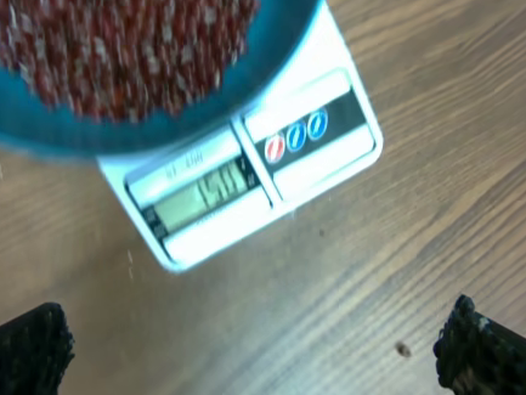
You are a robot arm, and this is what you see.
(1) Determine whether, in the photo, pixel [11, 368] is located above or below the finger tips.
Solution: below
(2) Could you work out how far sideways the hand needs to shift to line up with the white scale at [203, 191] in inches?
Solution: 1.3 inches left
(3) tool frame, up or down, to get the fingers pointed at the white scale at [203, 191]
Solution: down
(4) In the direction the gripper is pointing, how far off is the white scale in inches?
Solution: 5.1 inches
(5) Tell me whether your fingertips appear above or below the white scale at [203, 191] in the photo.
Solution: below
